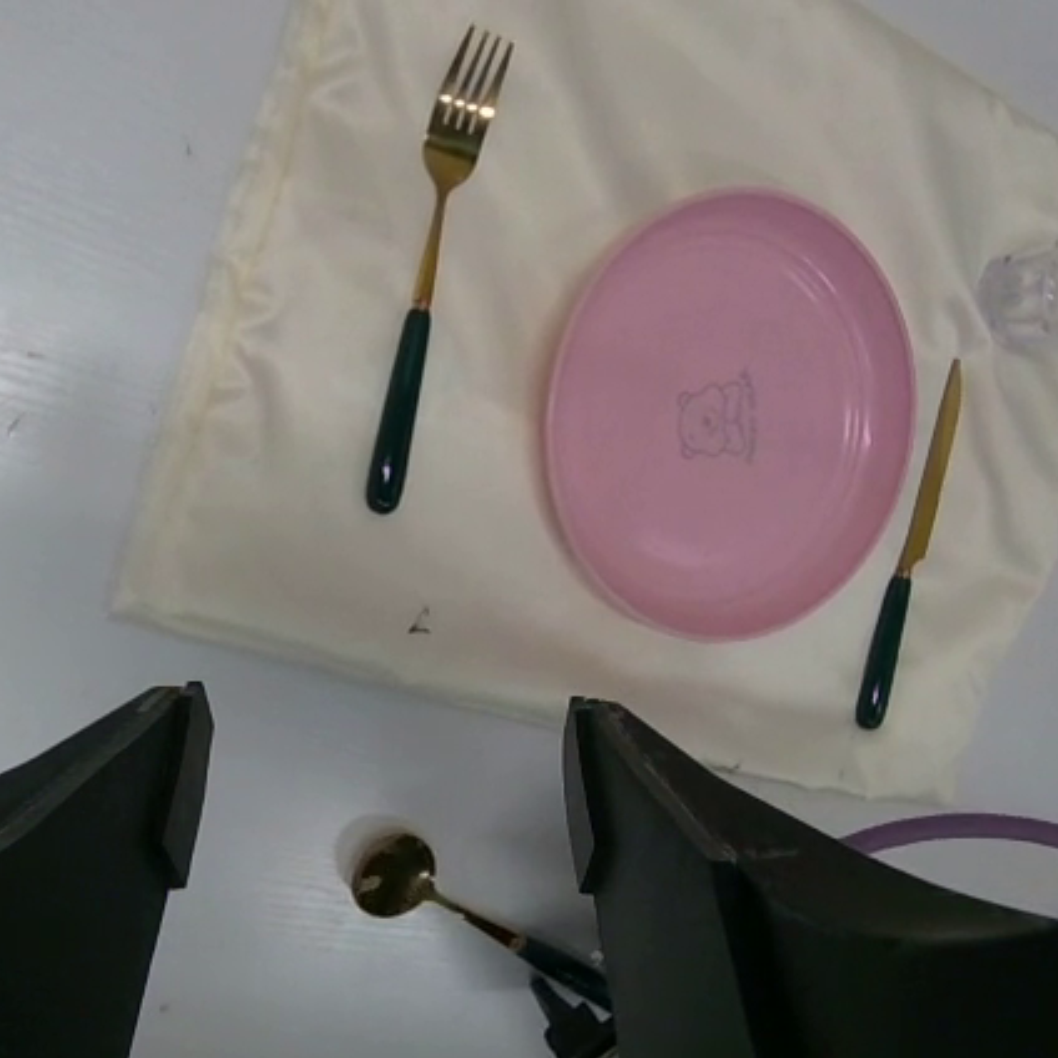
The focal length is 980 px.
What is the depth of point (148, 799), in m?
0.131
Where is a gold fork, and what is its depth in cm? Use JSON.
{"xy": [465, 101], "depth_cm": 39.1}
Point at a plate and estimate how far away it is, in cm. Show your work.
Location: (732, 405)
Endpoints: (731, 193), (731, 637)
Apparent size = 637 - 193 = 444 px
Real size ≈ 20.1 cm
Distance = focal length · real size / apparent size = 980 · 20.1 / 444 = 44.4 cm
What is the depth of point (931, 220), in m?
0.477
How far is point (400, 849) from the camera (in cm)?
44.2
